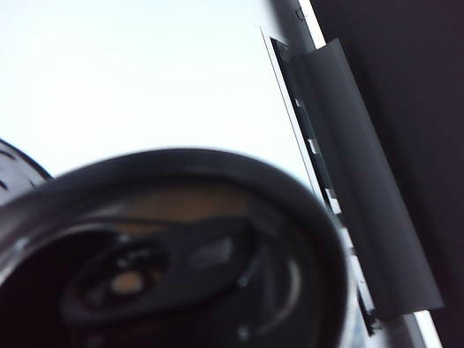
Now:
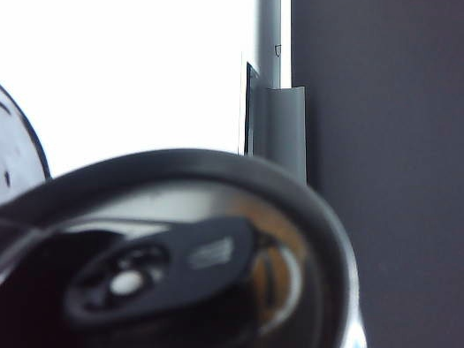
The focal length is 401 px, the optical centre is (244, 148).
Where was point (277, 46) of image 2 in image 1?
[298, 10]
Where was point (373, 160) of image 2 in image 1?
[438, 83]
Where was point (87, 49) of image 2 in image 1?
[105, 84]
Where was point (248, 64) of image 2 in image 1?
[272, 38]
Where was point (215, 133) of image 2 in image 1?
[261, 118]
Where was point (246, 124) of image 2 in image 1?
[291, 99]
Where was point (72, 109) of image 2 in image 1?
[111, 142]
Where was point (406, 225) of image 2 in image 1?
out of view
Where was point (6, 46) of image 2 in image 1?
[31, 108]
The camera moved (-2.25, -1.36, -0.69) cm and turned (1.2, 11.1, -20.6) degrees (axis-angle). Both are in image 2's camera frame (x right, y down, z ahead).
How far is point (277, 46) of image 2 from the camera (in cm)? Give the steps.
Same point in image 1: (298, 10)
Lens distortion: small
Without the rotation = (298, 10) rotated by (-1.2, -11.1, 20.6) degrees = (264, 35)
Disparity in x = 264 - 277 = -13 px
Pixels from centre = 264 - 244 = 20 px
Depth = (focal length × move right - pixels from centre × move ahead) / disparity = (401 × (-2.25) - 20 × (-0.69)) / (-13) = (-902.25 - (-13.8)) / (-13) = -888.45 / (-13) = 68.3 cm
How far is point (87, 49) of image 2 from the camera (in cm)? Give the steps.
Same point in image 1: (105, 84)
Lens distortion: small
Without the rotation = (105, 84) rotated by (-1.2, -11.1, 20.6) degrees = (47, 24)
Disparity in x = 47 - 87 = -40 px
Pixels from centre = 47 - 244 = -197 px
Depth = (focal length × move right - pixels from centre × move ahead) / disparity = (401 × (-2.25) - (-197) × (-0.69)) / (-40) = (-902.25 - 135.93) / (-40) = -1038.18 / (-40) = 26.0 cm
